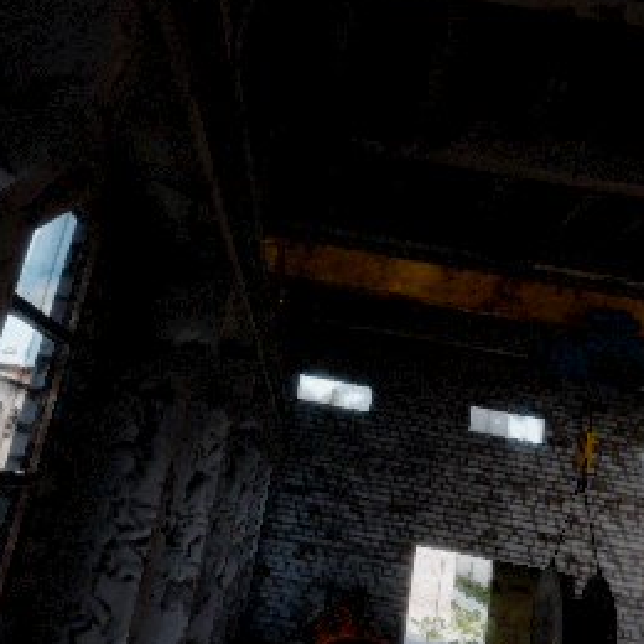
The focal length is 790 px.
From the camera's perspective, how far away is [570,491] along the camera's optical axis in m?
29.4

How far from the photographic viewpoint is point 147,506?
687 cm

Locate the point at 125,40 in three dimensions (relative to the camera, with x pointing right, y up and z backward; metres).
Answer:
(-0.75, 1.09, -2.90)

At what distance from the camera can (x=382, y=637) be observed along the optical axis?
92.6ft

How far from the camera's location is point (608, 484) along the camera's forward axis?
29.4m

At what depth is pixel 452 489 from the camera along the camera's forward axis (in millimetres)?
29260

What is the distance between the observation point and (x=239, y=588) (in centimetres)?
2391

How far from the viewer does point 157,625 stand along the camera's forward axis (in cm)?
1087

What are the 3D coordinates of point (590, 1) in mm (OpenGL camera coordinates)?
(2868, 3459, -8127)

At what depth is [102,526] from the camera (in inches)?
269

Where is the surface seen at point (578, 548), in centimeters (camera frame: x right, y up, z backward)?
(888, -760, -2898)

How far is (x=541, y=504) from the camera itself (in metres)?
29.2
